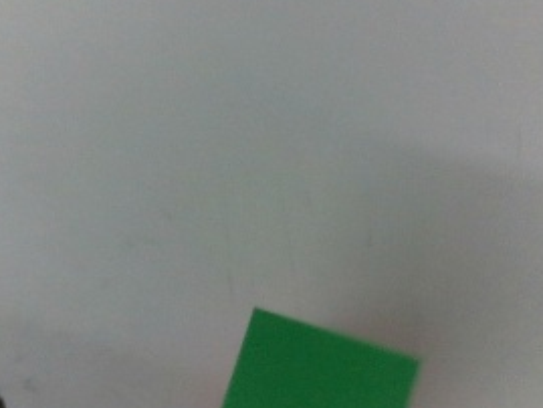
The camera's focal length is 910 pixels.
Q1. Tell me how far into the scene the spot at pixel (334, 400) sits, measured from the camera. I need it in centimetres.
A1. 25.6 centimeters

Q2. How far is the spot at pixel (400, 71) from where the picture was taken in centimetres?
A2. 38.4 centimeters

Q3. Tell me the distance from the viewpoint to the spot at pixel (390, 79). I need it in centimetres.
A3. 38.3 centimeters

Q4. Measure the spot at pixel (390, 79) to the spot at pixel (277, 104), straight line. I need it in centimetres.
A4. 4.8 centimeters

Q5. Guess how far the spot at pixel (451, 318) is from the lens. I need it in centimetres.
A5. 35.5 centimeters

Q6. Please report the distance between the lens and the spot at pixel (424, 1). I need it in centimetres.
A6. 39.2 centimeters

Q7. Guess how far the spot at pixel (481, 1) is from the lens. I need it in centimetres.
A7. 39.0 centimeters

Q8. For this image, determine the depth of the spot at pixel (277, 104). I need it in centimetres.
A8. 38.3 centimeters

